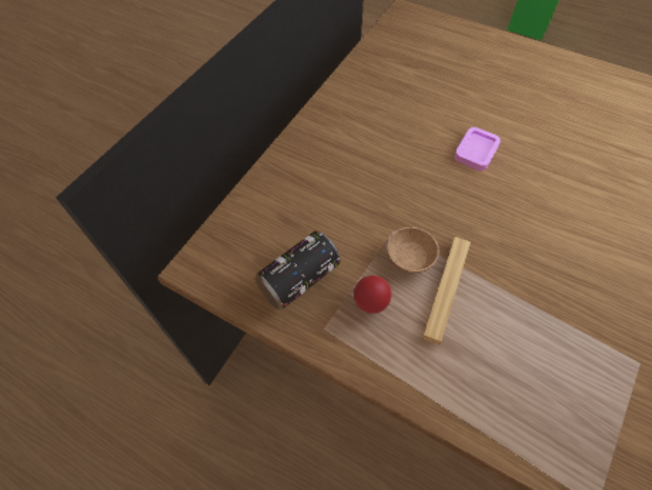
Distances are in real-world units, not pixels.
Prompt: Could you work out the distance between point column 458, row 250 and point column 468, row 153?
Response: About 22.4 centimeters

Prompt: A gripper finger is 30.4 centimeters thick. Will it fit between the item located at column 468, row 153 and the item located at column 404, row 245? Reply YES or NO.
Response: NO

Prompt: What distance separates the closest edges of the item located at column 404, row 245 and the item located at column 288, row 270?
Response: About 7.7 centimeters

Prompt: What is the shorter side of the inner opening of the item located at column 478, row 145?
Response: About 4.7 centimeters

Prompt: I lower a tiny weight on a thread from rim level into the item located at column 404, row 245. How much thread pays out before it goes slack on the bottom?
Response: About 2.1 centimeters

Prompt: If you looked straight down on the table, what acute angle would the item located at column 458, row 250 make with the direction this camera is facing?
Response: About 24°

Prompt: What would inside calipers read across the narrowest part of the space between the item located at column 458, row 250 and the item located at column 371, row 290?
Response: About 6.2 centimeters

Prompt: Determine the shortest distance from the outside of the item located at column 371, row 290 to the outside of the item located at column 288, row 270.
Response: About 4.4 centimeters

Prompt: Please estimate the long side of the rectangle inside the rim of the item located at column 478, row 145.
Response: About 7.0 centimeters

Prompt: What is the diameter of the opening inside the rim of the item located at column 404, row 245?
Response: About 7.7 centimeters

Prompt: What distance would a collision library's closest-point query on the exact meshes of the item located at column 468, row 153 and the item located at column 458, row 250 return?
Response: About 17.1 centimeters

